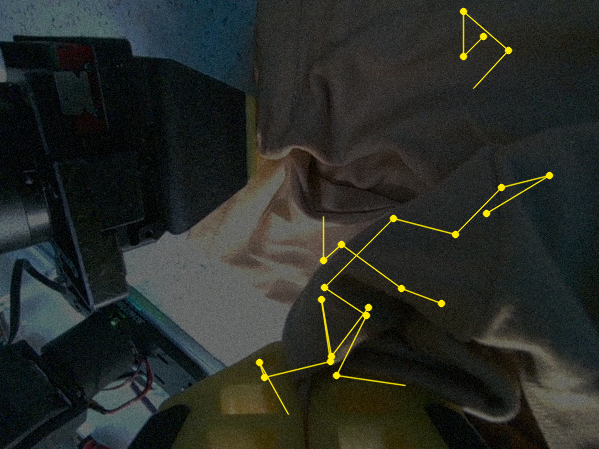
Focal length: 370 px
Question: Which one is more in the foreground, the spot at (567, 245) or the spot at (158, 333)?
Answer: the spot at (567, 245)

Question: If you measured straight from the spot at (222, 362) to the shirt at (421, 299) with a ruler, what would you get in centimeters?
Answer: roughly 25.5 cm

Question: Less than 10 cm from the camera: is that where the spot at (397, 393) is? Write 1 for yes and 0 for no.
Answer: 1

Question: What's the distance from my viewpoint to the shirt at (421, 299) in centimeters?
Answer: roughly 7.9 cm

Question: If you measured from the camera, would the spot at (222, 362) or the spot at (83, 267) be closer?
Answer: the spot at (83, 267)

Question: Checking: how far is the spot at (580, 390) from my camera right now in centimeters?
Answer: roughly 7.6 cm

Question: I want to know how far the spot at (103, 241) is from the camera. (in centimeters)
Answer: roughly 9.2 cm

